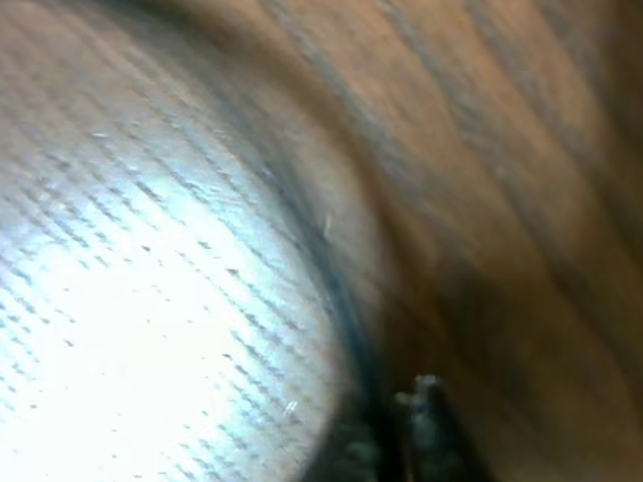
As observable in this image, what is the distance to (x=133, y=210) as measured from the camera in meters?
0.10

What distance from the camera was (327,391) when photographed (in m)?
0.10

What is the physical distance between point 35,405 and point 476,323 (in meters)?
0.09

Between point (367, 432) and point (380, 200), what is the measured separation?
0.143 ft

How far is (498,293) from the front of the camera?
0.09 m

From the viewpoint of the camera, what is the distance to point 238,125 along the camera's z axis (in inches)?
3.58

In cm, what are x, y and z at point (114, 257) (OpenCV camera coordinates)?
(-3.7, 0.3, 9.8)

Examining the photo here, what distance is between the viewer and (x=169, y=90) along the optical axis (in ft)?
0.30

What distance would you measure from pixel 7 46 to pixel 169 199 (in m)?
0.04

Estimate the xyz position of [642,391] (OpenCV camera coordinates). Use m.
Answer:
(0.061, 0.028, 0.089)

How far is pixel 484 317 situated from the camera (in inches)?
3.58

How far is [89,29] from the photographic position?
0.09m

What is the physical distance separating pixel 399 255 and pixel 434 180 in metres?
0.01

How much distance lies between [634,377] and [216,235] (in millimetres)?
82

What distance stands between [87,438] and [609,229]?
0.11 metres

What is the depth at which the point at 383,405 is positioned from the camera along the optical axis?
95 millimetres

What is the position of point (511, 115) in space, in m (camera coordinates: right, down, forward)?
(0.033, -0.022, 0.085)

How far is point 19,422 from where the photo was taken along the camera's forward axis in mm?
105
